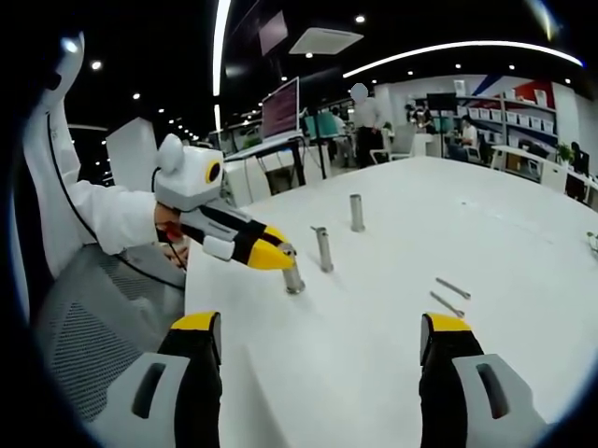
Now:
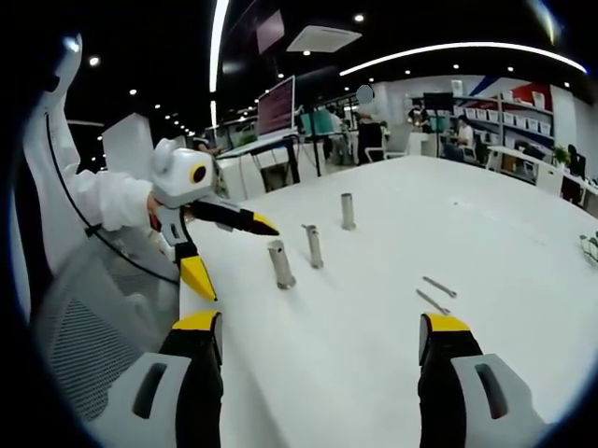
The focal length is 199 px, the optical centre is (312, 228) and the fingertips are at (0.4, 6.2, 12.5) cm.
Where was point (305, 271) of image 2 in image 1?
[314, 274]
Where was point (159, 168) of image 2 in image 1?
[168, 168]
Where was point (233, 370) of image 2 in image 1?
[236, 372]
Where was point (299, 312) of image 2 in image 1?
[307, 316]
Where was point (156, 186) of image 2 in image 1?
[165, 190]
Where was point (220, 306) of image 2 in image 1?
[226, 310]
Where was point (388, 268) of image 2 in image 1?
[399, 270]
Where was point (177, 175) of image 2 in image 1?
[190, 174]
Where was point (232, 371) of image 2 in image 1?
[235, 374]
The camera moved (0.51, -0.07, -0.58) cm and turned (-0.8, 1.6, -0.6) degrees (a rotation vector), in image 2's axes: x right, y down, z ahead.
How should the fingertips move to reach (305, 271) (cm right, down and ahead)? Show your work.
Match in image 1: (314, 274)
Lens distortion: small
Without the rotation = (314, 274) rotated by (0.8, -1.6, 0.6) degrees = (308, 271)
Disparity in x = 308 - 305 = 3 px, too small to triangulate
Estimated depth ≈ 27.7 cm
Right of the camera = (x - centre x) * depth / focal length = (305 - 312) * 27.7 / 199 = -1.0 cm
Down from the camera = (y - centre y) * depth / focal length = (271 - 228) * 27.7 / 199 = 6.0 cm
Offset = (right, down, depth) - fingertips = (-1.0, 6.0, 27.7) - (0.4, 6.2, 12.5) = (-1.4, -0.2, 15.2) cm
Is that point where the fingertips would close? no
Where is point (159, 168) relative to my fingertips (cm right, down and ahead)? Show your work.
Match in image 1: (168, 168)
Lens distortion: too large to triangulate
Estimated depth ≈ 17.2 cm
Right of the camera ≈ -17.8 cm
Down from the camera ≈ -7.0 cm
Offset = (right, down, depth) - fingertips = (-17.8, -7.0, 17.2) - (0.4, 6.2, 12.5) = (-18.2, -13.2, 4.7) cm
Is that point where the fingertips would close? no
